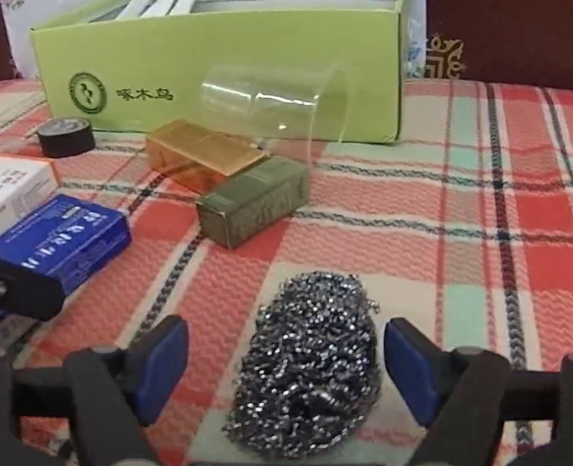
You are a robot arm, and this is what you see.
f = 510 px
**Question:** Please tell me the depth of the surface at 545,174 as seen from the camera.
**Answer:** 28.7 centimeters.

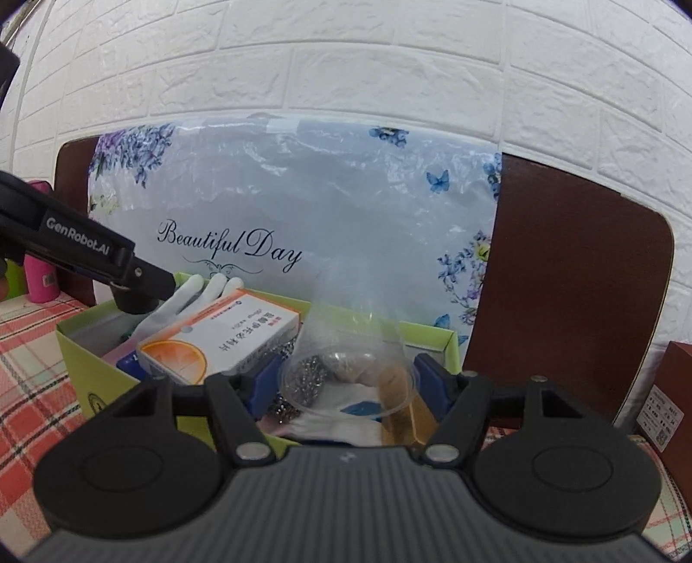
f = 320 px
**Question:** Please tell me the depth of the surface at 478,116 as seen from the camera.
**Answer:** 23.6 centimeters.

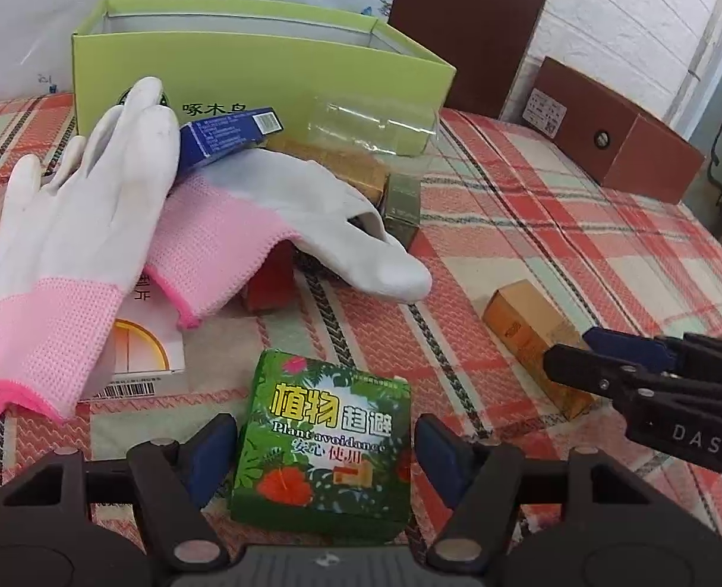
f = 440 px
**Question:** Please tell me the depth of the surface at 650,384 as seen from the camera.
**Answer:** 14.7 centimeters.

